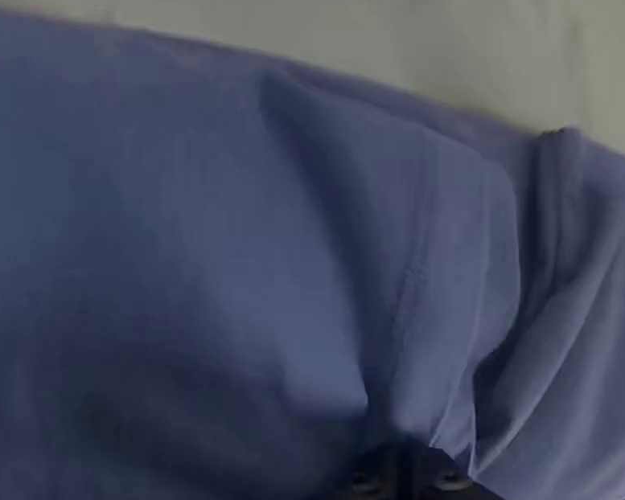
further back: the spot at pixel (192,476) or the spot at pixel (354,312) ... spot at pixel (354,312)
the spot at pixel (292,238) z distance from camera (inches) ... 4
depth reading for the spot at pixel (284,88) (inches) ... 5
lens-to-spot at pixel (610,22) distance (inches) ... 12
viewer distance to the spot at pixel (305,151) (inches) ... 5
